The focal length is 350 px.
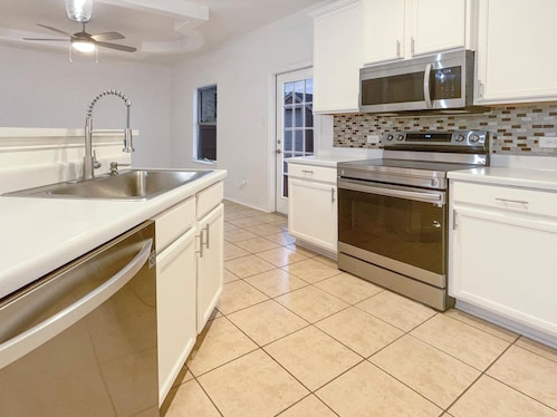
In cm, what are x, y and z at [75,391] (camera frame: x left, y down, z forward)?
(41, 37, 73)

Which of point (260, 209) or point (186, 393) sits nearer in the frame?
point (186, 393)

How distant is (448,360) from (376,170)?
3.97ft

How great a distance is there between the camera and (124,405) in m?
0.93

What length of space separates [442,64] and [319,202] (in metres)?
1.36

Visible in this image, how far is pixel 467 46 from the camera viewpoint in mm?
2189

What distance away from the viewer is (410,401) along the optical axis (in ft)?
4.91

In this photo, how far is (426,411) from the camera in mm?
1443

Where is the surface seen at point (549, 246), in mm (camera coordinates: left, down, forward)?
(-1305, 181, 1756)

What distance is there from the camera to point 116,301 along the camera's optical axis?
882 mm

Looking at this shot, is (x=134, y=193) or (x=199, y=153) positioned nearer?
(x=134, y=193)

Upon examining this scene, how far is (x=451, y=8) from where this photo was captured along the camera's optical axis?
87.5 inches

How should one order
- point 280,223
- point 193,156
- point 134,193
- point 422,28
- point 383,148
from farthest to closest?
point 193,156
point 280,223
point 383,148
point 422,28
point 134,193

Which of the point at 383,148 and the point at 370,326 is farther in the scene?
the point at 383,148

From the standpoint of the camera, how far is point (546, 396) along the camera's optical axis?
5.03 ft

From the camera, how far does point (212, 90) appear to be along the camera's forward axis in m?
6.26

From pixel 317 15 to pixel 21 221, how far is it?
3099 mm

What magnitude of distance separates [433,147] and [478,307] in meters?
1.18

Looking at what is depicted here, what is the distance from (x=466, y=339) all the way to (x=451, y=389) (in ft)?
1.53

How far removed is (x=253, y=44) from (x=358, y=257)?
3.57 metres

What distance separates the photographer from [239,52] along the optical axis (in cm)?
517

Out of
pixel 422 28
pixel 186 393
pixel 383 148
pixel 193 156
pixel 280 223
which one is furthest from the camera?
pixel 193 156

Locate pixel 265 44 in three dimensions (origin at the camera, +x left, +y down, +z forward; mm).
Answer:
(180, -2220, 4635)
